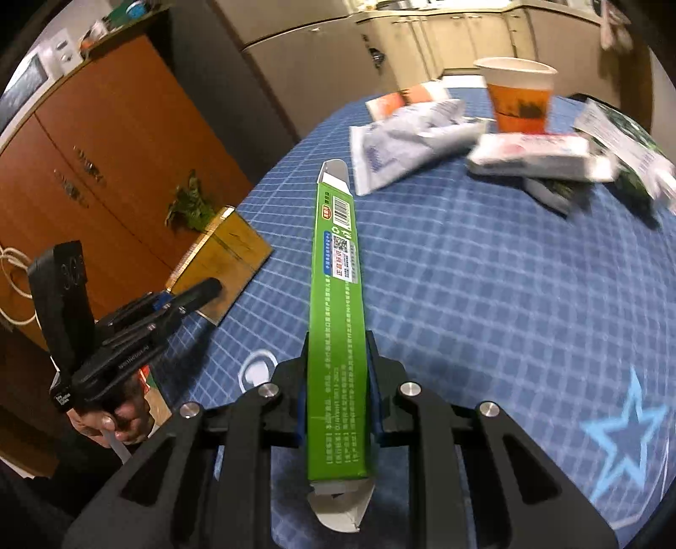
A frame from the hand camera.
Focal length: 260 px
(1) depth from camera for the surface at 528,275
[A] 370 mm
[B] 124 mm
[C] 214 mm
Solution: B
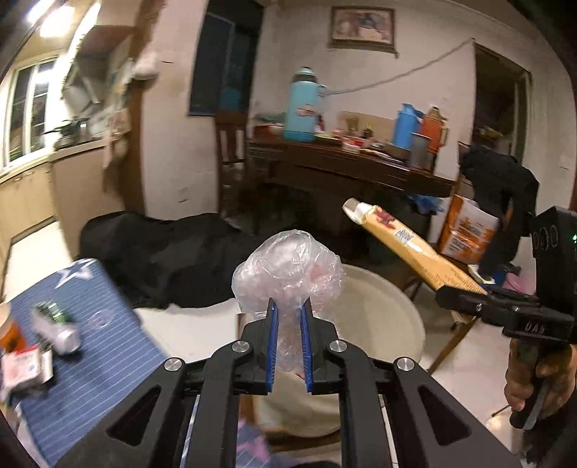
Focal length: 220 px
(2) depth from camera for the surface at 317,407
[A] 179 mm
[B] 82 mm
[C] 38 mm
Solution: A
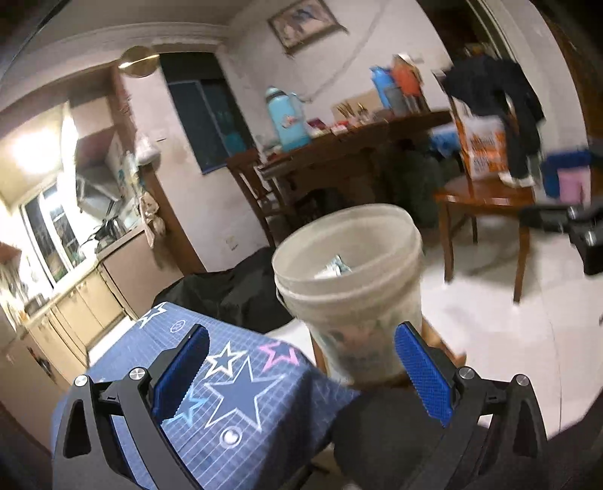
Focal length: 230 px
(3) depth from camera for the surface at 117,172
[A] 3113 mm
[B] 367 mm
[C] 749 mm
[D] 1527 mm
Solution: D
